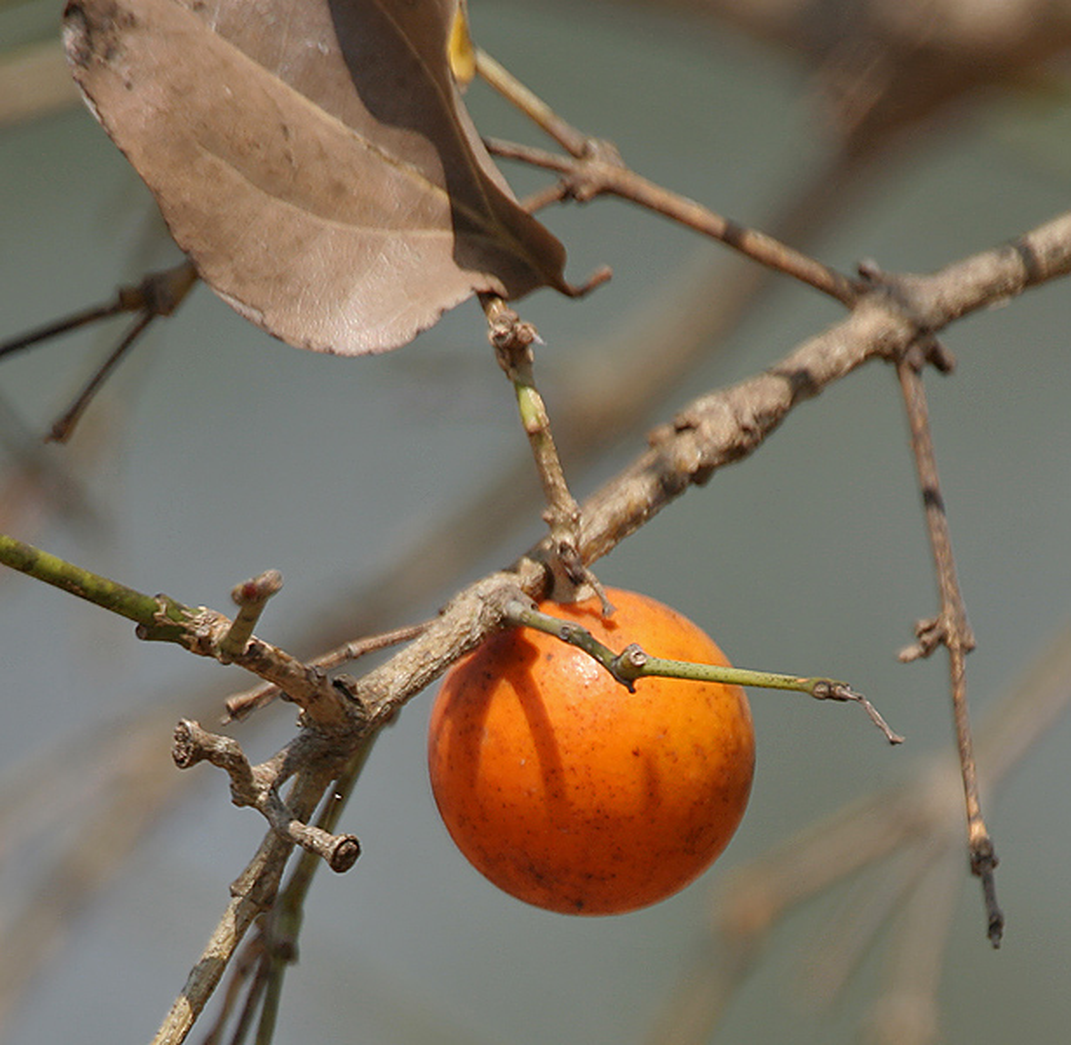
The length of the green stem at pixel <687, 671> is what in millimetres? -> 41
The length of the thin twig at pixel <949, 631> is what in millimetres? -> 71
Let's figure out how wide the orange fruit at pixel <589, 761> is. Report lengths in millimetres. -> 35
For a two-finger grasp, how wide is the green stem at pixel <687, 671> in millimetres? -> 2
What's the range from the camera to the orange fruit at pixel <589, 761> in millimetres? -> 224
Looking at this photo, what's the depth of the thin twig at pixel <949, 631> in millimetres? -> 235
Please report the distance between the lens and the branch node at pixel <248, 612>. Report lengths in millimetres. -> 186
